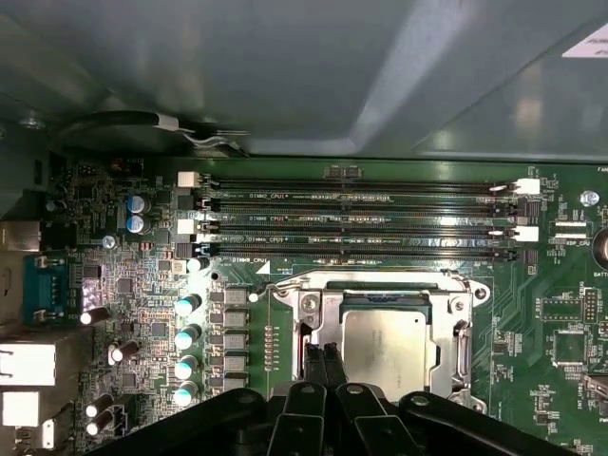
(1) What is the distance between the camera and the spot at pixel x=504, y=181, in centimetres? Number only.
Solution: 17.3
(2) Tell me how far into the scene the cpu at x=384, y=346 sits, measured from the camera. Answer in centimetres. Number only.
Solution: 17.4
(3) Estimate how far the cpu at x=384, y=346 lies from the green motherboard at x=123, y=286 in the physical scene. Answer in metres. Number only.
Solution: 0.127
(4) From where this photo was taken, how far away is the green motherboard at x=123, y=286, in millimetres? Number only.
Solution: 180
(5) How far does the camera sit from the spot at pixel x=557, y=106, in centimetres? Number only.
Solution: 10.9
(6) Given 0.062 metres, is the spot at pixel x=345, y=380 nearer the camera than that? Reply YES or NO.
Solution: NO.
